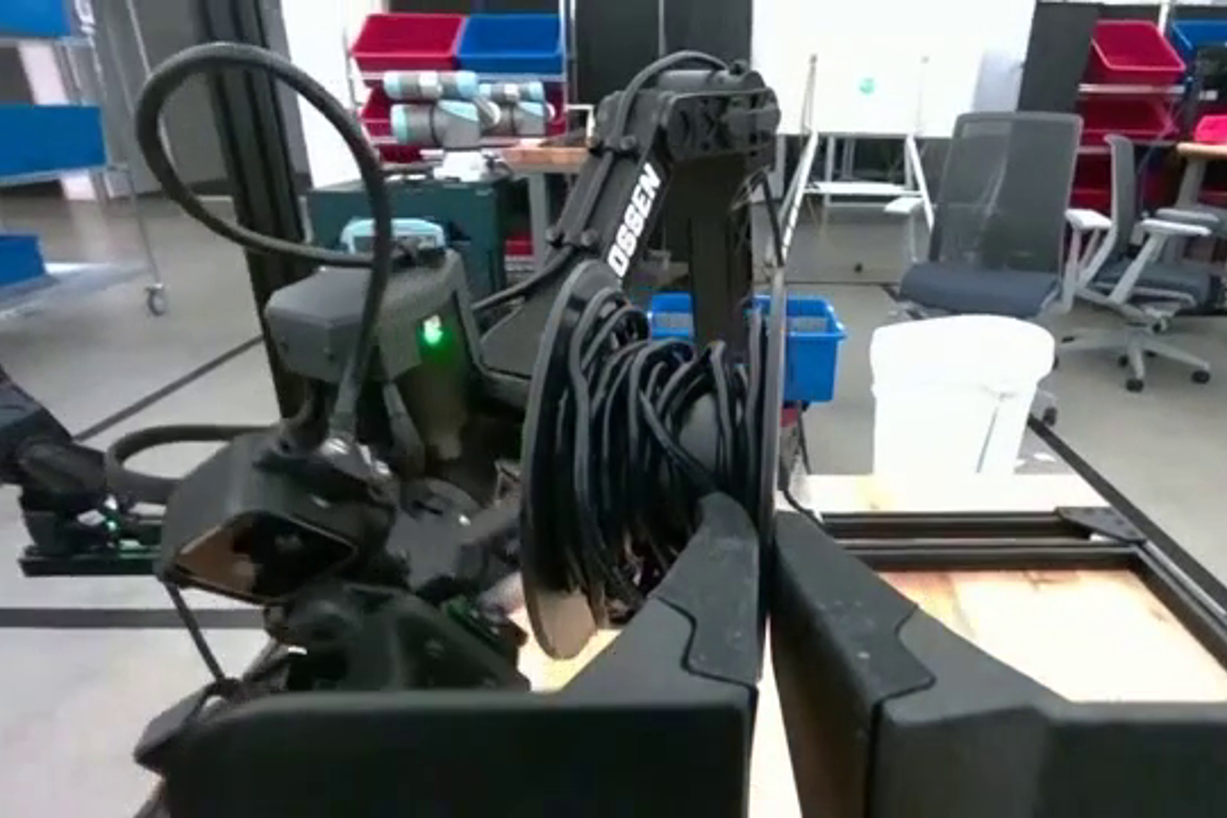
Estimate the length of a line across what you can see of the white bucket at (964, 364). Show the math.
Actual size ≈ 37.9 cm
Edge pixels: (876, 398), (1035, 395)
Apparent size = √((1035 - 876)² + (398 - 395)²) = 159 px
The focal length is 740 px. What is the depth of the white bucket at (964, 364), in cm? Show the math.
Distance from the camera = focal length × actual size / apparent size = 740 × 37.9 / 159 = 176.4 cm
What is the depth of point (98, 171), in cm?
350.4
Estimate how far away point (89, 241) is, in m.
4.373
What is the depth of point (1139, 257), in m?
3.117
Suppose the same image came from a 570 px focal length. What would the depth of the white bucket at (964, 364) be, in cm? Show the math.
Distance from the camera = focal length × actual size / apparent size = 570 × 37.9 / 159 = 135.9 cm
